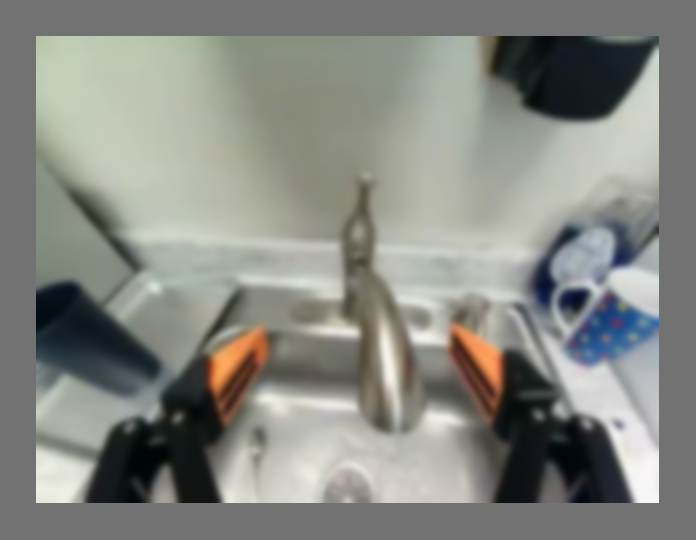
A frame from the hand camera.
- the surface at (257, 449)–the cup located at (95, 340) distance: 13.5 inches.
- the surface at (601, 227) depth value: 12.5 inches.
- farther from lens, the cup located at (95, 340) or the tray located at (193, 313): The tray.
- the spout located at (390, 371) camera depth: 6.5 inches.
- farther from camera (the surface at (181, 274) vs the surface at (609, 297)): The surface at (181, 274).
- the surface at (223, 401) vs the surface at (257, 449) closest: The surface at (223, 401).
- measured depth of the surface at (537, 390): 4.2 inches.
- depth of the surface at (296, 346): 17.7 inches.
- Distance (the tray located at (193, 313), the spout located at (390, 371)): 17.4 inches.
